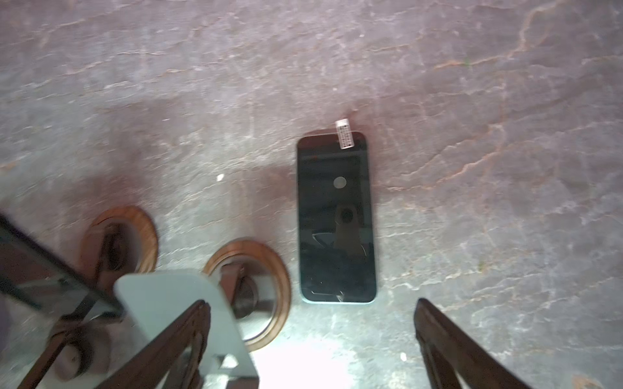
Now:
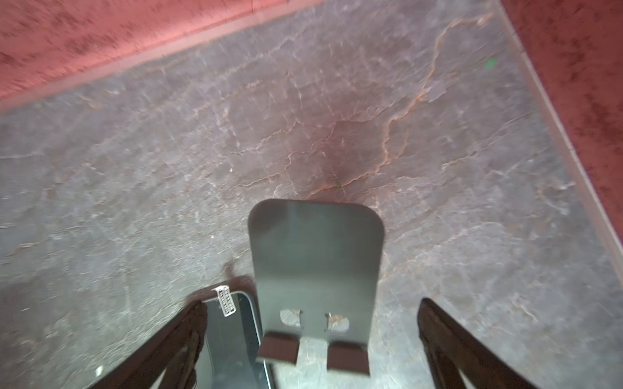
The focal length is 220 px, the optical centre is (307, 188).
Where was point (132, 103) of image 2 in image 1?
out of view
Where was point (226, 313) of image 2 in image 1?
[343, 146]
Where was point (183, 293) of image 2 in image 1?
[300, 130]
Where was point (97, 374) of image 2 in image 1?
[218, 179]
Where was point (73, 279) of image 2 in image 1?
[207, 104]
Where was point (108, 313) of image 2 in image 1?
[233, 135]
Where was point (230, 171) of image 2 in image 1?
[360, 36]
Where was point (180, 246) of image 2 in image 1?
[304, 92]
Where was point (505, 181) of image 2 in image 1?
out of view
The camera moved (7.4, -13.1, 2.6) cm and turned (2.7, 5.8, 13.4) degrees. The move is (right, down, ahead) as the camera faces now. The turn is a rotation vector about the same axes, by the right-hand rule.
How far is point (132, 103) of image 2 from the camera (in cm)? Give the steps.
In image 1: out of view, so can't triangulate
Depth by eye ≈ 23.9 cm
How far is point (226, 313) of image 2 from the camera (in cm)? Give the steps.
In image 1: (343, 146)
Lens distortion: small, but non-square pixels can throw off triangulation
Depth by eye ≈ 18.6 cm
